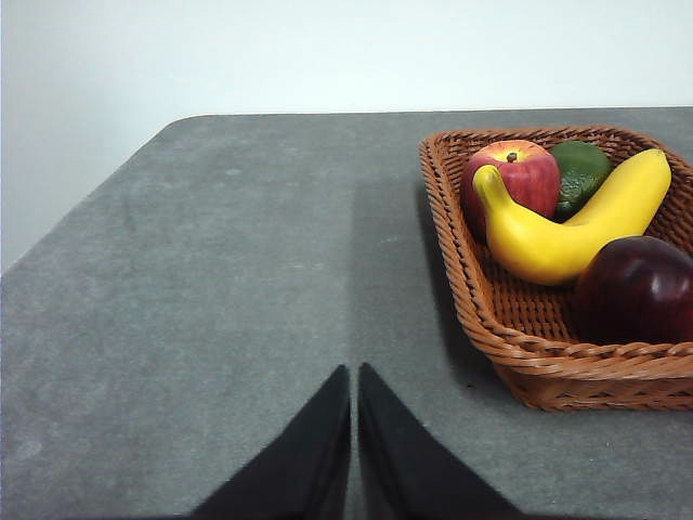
**Question:** At what distance from the camera does the spot at x=20, y=304 appear? Measure in m. No need to be exact.
**Answer:** 0.34

**Question:** Camera distance of the spot at x=354, y=128? Measure in m. No need to be exact.
**Answer:** 0.65

**Question:** Depth reading at the spot at x=366, y=150? Measure in m. No need to be exact.
**Answer:** 0.58

**Question:** At what distance from the camera does the spot at x=4, y=189 appear? Measure in m. No need to be exact.
**Answer:** 0.75

**Question:** Do you think the spot at x=623, y=79 or the spot at x=20, y=233 is closer to the camera?
**Answer:** spot at x=623, y=79

**Question:** distance from the spot at x=354, y=128 to the spot at x=174, y=290? Measure in m. No need to be exact.
**Answer:** 0.38

**Question:** What's the depth to the spot at x=174, y=290? Measure in m. No need to be exact.
**Answer:** 0.35

